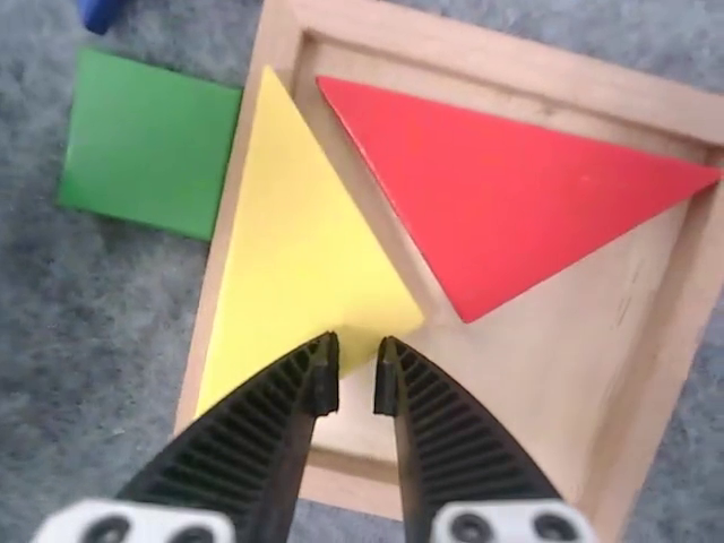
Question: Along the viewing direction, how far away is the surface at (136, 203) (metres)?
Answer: Somewhere near 0.12 metres.

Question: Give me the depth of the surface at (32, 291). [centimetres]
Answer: Close to 13 centimetres.

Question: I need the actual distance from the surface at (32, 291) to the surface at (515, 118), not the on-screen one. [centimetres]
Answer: They're about 13 centimetres apart.

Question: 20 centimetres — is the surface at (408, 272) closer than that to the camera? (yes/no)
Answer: yes

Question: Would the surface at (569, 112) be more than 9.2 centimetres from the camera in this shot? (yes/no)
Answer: yes

